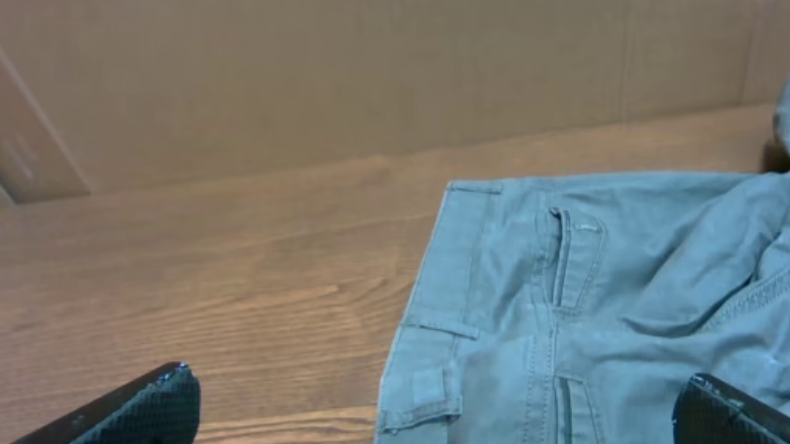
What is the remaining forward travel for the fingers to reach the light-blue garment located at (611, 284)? Roughly 22.4 cm.
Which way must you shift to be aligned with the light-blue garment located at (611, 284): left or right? Right, as far as I can tell.
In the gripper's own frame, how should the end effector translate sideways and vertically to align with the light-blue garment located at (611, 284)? Shift 11.8 cm right and 12.5 cm down.
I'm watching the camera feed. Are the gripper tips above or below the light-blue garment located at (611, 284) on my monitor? In the frame, the gripper tips are below the light-blue garment located at (611, 284).
